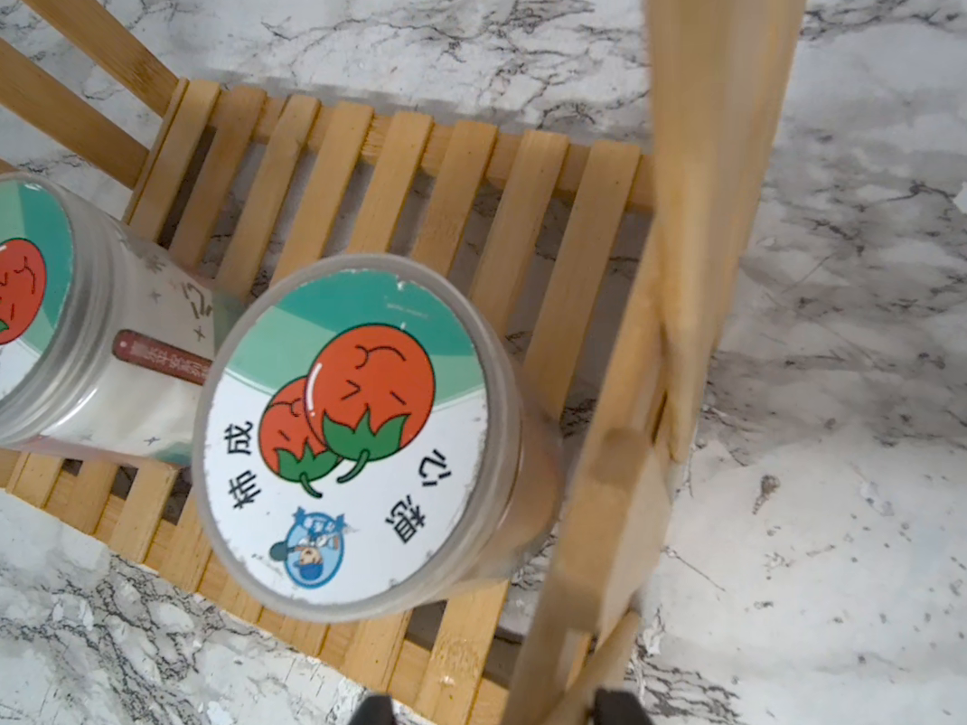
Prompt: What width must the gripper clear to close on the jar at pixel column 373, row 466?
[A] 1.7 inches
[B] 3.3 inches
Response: [B] 3.3 inches

